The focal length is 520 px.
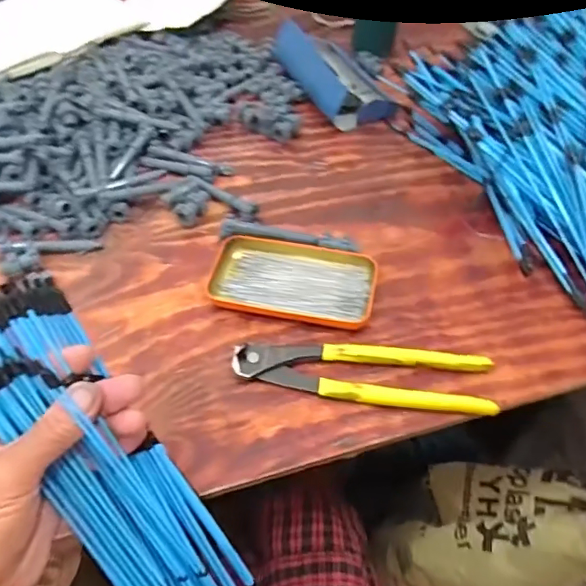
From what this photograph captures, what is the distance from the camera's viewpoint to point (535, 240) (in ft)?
1.566

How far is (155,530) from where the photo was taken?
0.350 meters

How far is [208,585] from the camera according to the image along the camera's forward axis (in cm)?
36.7

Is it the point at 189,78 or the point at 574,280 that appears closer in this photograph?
the point at 574,280

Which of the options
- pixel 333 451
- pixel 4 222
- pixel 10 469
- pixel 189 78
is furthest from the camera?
pixel 189 78

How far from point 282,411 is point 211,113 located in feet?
1.250

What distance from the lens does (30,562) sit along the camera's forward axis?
27.8cm

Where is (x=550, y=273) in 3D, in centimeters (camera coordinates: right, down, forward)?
(23.8, -1.8, 48.2)

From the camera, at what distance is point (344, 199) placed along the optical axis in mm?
553

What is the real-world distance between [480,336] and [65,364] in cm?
32.4

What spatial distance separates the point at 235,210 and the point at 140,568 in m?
0.334

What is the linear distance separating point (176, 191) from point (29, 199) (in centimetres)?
15.5

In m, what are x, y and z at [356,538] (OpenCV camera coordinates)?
(0.071, 0.275, 0.584)

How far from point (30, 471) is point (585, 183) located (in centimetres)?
47.4

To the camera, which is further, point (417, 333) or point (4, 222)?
point (4, 222)

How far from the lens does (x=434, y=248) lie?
0.509 m

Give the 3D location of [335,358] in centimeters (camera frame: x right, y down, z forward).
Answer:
(3.5, 5.3, 42.2)

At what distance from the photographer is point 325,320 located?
45.5cm

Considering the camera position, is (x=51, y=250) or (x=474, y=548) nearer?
(x=51, y=250)

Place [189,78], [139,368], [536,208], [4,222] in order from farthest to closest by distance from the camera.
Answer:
[189,78], [4,222], [536,208], [139,368]

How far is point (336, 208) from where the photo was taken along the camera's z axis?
1.788ft

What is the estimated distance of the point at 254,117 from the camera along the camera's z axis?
2.031 feet

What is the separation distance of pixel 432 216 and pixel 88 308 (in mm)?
345
